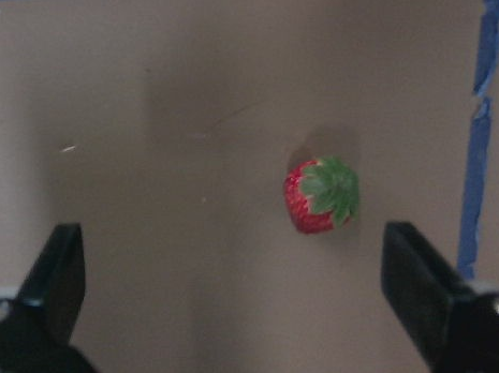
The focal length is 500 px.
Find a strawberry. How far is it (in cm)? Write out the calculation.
Location: (321, 188)
Endpoints: (286, 203), (357, 185)
Size in the image = √((357 − 286)² + (203 − 185)²) = 73 px
Physical size ≈ 3.4 cm
Distance = focal length × physical size ÷ size in the image = 500 × 3.4 ÷ 73 = 23.3 cm
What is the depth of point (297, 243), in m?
0.242
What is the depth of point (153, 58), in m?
0.217
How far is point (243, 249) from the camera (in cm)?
24.2
